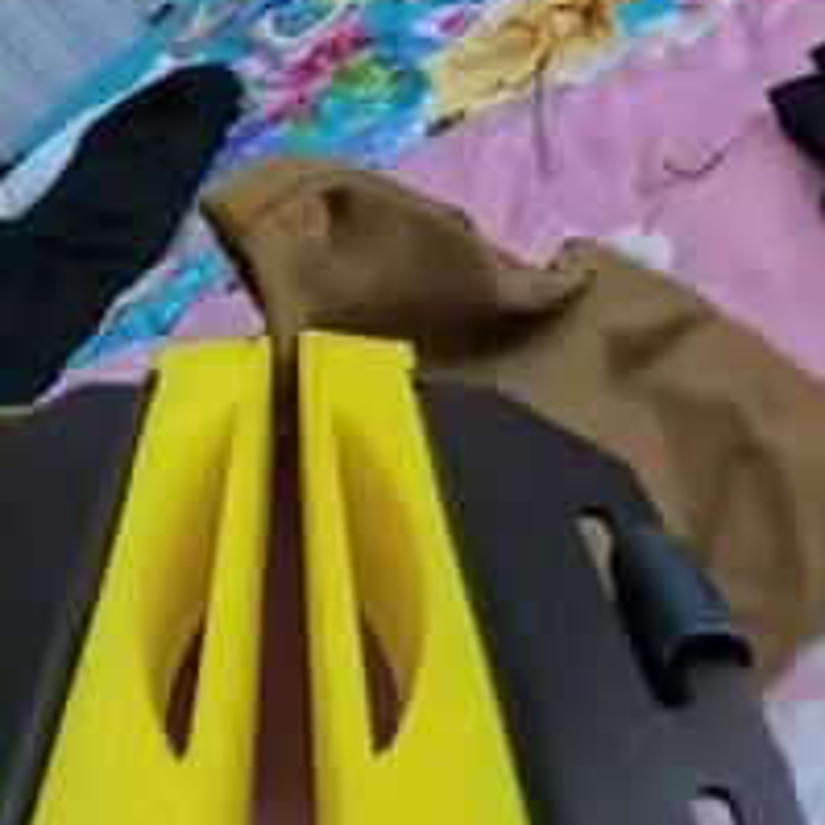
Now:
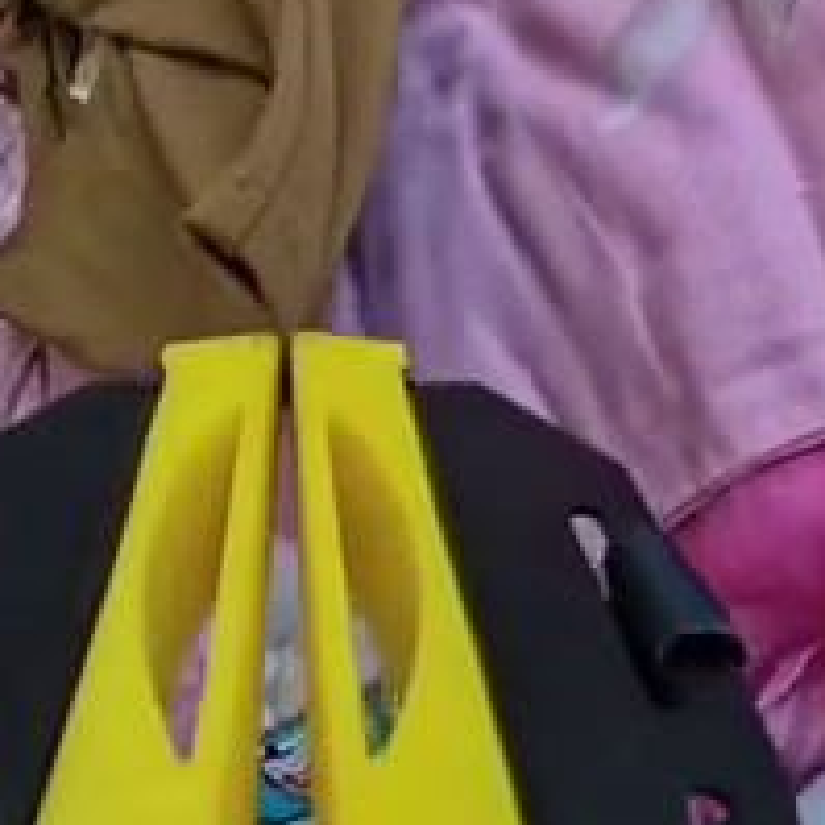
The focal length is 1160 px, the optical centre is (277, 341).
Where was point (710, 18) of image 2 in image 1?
out of view
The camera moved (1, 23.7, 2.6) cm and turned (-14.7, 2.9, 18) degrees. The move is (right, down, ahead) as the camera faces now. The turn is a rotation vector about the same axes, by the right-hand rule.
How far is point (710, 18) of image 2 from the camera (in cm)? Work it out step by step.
Same point in image 1: out of view, so can't triangulate
Depth ~ 29.0 cm
